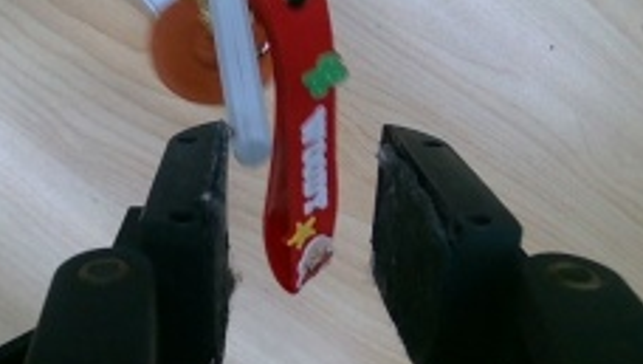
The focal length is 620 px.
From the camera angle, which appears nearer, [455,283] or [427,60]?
[455,283]

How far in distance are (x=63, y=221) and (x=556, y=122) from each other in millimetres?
275

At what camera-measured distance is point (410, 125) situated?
342 mm

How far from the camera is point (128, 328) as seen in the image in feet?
0.20

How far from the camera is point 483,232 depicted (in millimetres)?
76

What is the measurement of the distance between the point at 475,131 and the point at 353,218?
8.2 cm

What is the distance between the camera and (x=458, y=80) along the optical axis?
1.116 ft

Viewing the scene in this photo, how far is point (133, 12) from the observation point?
0.999 ft

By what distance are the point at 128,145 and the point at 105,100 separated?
0.087ft

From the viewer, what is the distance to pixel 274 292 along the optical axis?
343mm

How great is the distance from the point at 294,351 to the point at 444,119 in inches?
6.05

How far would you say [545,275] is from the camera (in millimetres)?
74

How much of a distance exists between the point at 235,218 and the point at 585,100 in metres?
0.20

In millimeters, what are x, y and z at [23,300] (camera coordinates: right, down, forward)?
(-162, 65, 321)

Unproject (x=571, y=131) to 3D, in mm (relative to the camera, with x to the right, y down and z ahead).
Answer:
(137, -29, 356)

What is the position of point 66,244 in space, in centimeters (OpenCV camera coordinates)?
(-13.8, 3.4, 31.9)

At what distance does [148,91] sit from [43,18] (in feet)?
0.21

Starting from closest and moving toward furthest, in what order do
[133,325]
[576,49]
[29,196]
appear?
[133,325], [29,196], [576,49]

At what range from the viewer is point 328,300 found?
35.0cm

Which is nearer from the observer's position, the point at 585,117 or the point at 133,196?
the point at 133,196

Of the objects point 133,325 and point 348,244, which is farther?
point 348,244

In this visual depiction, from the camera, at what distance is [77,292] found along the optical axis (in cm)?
6.5

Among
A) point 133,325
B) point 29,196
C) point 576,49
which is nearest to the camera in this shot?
point 133,325
